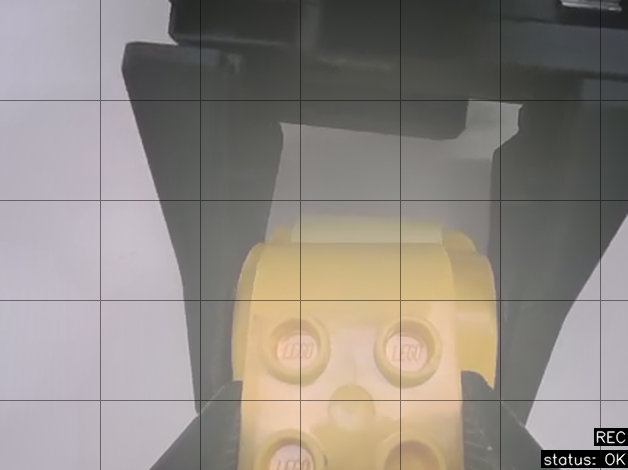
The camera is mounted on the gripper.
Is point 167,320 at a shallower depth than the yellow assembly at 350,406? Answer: no
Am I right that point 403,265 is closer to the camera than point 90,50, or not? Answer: yes
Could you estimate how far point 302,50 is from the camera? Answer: approx. 10 centimeters
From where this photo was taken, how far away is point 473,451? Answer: approx. 7 centimeters
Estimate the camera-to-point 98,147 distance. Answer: approx. 18 centimeters
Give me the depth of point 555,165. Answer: approx. 10 centimeters
